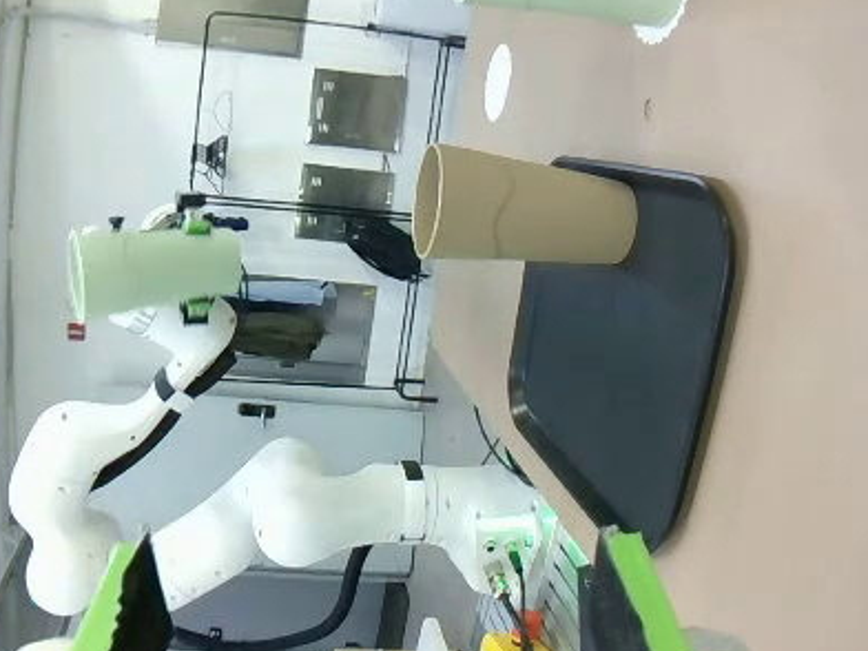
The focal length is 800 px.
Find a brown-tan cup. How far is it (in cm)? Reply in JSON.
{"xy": [486, 204], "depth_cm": 54.7}
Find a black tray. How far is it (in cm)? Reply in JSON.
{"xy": [614, 355], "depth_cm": 60.1}
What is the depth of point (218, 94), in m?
4.111
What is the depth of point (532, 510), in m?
1.042
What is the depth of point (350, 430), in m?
4.539
